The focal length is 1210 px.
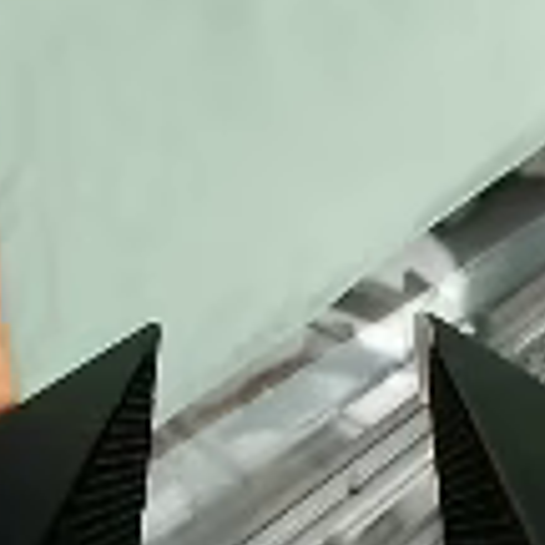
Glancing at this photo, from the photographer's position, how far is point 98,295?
0.32 m

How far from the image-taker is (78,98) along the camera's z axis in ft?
0.88

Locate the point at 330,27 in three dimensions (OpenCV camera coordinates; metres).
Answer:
(0.016, -0.068, 0.331)

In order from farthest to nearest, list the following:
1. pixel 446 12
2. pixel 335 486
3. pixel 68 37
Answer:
pixel 335 486
pixel 446 12
pixel 68 37

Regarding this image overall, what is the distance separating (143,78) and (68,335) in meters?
0.08

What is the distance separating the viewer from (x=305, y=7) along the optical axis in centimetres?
31.6

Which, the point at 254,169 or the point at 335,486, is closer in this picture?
the point at 254,169

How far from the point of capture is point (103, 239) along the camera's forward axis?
1.009ft

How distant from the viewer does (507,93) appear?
17.70 inches

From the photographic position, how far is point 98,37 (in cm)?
26.3

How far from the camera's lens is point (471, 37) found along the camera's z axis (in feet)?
1.32

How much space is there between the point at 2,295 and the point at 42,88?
5.6 cm

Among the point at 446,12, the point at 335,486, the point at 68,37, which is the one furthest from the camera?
the point at 335,486

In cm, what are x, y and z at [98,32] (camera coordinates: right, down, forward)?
(-3.8, -5.2, 26.2)

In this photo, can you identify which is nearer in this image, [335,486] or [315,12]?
[315,12]

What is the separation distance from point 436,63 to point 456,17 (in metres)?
0.02

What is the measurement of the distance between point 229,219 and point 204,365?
0.06 metres

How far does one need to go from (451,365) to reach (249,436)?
301 mm

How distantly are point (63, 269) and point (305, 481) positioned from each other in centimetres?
23.4

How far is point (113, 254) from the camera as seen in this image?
0.32 m

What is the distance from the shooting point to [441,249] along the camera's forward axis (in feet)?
1.64

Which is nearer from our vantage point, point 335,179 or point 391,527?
point 335,179

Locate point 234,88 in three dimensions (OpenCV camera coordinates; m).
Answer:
(-0.010, -0.048, 0.313)
